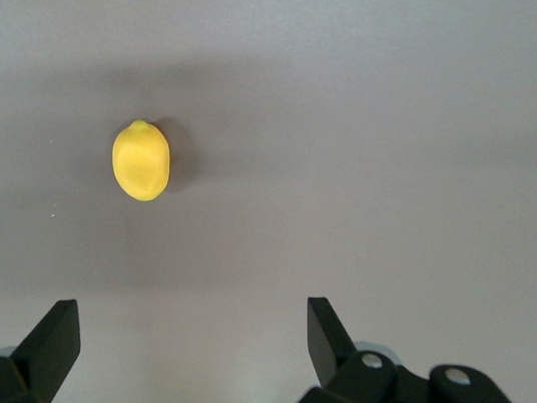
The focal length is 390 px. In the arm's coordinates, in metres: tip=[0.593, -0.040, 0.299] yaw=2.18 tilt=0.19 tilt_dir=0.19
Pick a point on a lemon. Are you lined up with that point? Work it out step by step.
Lemon: at (141, 161)
Spot straight below the gripper: (226, 140)
Gap right in the picture ≈ -0.088 m
Gap up in the picture ≈ -0.011 m
Picture right, in the arm's axes = (cos(yaw), sin(yaw)) = (cos(2.18), sin(2.18)) = (-0.572, 0.820)
Picture up, in the arm's axes = (-sin(yaw), cos(yaw)) = (-0.820, -0.572)
Move = gap right · picture right + gap up · picture up = -0.088 · (-0.572, 0.820) + (-0.011) · (-0.820, -0.572) = (0.059, -0.066) m
Goal = tip + move = (0.593, -0.040) + (0.059, -0.066) = (0.652, -0.106) m
Distance to move = √(0.059² + (-0.066)²) = 0.089 m
Lined up (within 0.02 m)? 0.089 ≥ 0.02, so no
